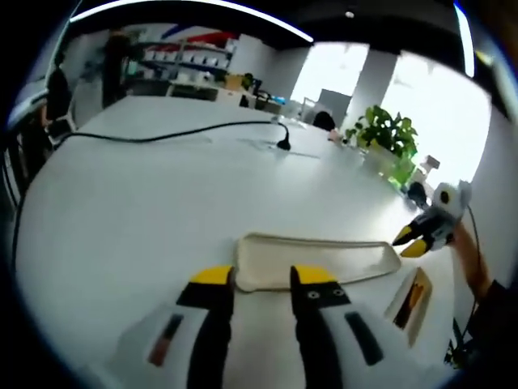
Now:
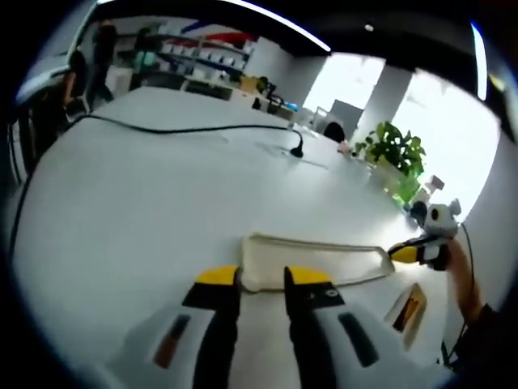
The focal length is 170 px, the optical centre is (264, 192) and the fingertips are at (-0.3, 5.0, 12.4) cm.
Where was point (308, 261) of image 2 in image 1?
[311, 259]
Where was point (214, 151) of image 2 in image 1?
[202, 153]
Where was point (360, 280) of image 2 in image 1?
[366, 277]
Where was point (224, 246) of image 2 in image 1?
[219, 247]
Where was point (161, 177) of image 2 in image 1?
[148, 185]
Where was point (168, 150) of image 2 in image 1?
[154, 158]
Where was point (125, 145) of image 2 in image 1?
[113, 158]
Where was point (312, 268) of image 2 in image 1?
[319, 267]
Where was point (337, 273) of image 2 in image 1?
[341, 271]
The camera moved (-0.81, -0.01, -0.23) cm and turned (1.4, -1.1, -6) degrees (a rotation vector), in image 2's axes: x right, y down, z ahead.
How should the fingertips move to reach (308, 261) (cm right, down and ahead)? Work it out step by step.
Match in image 1: (311, 259)
Lens distortion: small
Without the rotation = (311, 259) rotated by (-1.4, 1.1, 6) degrees = (307, 269)
Shift in y = 269 - 261 = 8 px, too small to triangulate
Depth by eye ≈ 15.7 cm
Right of the camera ≈ 4.5 cm
Down from the camera ≈ 6.9 cm
Offset = (right, down, depth) - fingertips = (4.5, 6.9, 15.7) - (-0.3, 5.0, 12.4) = (4.8, 1.9, 3.3) cm
Would closing now pinch that exact spot? no
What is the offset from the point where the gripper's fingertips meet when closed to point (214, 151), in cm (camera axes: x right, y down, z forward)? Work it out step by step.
Match in image 1: (202, 153)
Lens distortion: small
Without the rotation = (202, 153) rotated by (-1.4, 1.1, 6) degrees = (210, 152)
Shift in x = 210 - 214 = -4 px, too small to triangulate
Depth by eye ≈ 26.3 cm
Right of the camera ≈ -8.0 cm
Down from the camera ≈ -6.6 cm
Offset = (right, down, depth) - fingertips = (-8.0, -6.6, 26.3) - (-0.3, 5.0, 12.4) = (-7.7, -11.6, 13.9) cm
Would closing now pinch that exact spot? no
